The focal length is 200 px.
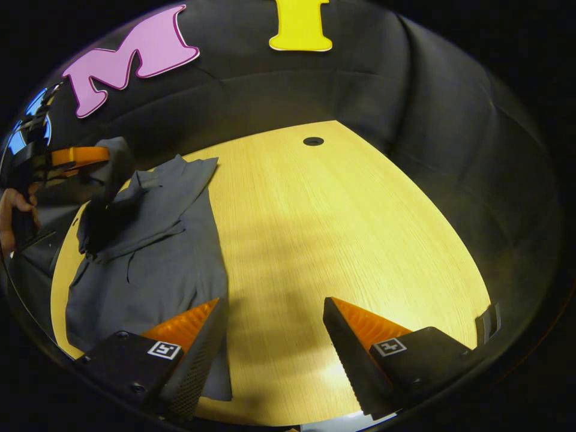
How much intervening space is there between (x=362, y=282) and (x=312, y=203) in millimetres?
160

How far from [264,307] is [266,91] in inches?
20.90

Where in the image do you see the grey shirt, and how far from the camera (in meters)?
(155, 258), 0.270 meters

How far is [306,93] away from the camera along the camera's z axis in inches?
17.14

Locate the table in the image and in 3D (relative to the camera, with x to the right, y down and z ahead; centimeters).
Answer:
(335,239), at (6.6, 3.7, 26.0)

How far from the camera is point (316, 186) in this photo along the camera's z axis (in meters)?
0.337

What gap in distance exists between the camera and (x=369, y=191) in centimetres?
31.5

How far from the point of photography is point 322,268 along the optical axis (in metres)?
0.234

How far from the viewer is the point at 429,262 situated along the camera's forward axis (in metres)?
0.210

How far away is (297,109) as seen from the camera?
0.482 m

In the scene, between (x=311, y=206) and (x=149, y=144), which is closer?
(x=311, y=206)

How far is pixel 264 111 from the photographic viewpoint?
0.465m

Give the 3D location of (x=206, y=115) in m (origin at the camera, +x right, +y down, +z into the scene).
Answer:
(-0.212, -0.311, 0.417)

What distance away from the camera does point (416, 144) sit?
0.451 m

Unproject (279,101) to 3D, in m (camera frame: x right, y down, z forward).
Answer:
(-0.015, -0.357, 0.442)

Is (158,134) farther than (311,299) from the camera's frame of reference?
Yes

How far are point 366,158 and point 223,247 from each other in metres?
0.352

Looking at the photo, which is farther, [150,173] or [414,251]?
[150,173]

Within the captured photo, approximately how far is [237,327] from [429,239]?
0.301 metres
